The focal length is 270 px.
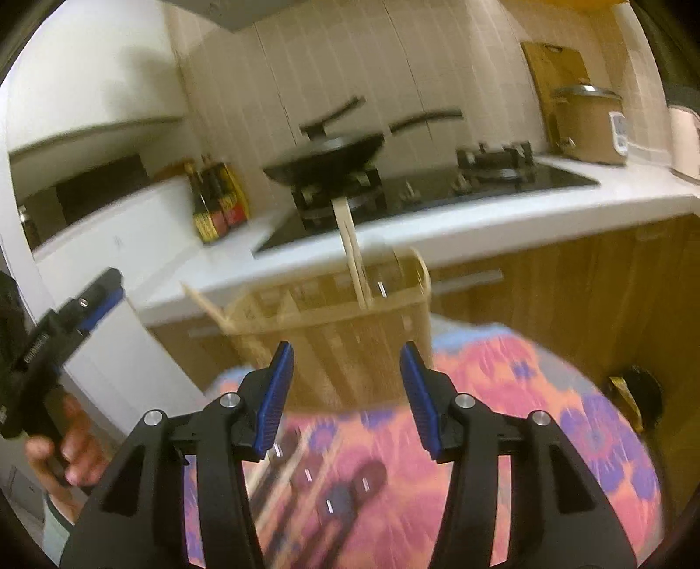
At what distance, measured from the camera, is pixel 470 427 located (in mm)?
62

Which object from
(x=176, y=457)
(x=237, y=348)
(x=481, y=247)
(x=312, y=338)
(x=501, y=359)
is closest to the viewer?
(x=176, y=457)

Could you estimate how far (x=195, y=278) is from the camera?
1.707 ft

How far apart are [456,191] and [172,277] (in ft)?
2.334

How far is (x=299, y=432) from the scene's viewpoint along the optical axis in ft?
0.891

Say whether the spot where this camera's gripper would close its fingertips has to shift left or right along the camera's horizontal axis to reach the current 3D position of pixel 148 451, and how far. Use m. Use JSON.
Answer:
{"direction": "left", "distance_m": 0.055}

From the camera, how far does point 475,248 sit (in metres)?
0.350

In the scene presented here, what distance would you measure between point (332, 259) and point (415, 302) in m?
0.208

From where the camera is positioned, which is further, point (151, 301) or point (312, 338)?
point (151, 301)

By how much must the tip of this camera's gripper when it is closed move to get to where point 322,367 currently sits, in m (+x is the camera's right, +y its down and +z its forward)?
(-0.025, 0.038, 0.106)

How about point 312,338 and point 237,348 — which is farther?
point 237,348

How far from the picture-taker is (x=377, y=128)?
30.82 inches

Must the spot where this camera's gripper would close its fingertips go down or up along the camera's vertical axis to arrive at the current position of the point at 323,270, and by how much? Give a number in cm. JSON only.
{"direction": "up", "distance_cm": 5.1}

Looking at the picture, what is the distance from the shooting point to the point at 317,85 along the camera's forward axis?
2.344ft

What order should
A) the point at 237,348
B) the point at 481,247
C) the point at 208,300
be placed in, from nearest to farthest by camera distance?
the point at 237,348 < the point at 481,247 < the point at 208,300

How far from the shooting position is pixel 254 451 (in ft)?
0.202

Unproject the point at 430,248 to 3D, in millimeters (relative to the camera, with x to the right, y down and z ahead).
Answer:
(113, -51, 357)

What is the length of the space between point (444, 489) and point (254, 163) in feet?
3.386

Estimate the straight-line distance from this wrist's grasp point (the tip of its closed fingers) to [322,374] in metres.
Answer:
0.124

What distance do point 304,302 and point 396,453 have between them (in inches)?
7.16

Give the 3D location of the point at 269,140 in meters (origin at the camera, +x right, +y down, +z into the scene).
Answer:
(-0.283, -0.514, 0.827)

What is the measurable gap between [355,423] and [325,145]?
48.7 cm

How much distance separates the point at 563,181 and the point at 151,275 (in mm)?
994

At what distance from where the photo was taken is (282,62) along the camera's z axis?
2.195 feet

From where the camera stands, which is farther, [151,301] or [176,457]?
[151,301]

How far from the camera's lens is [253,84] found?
0.713 meters

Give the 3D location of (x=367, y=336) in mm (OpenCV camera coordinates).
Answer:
(15, 40, 210)
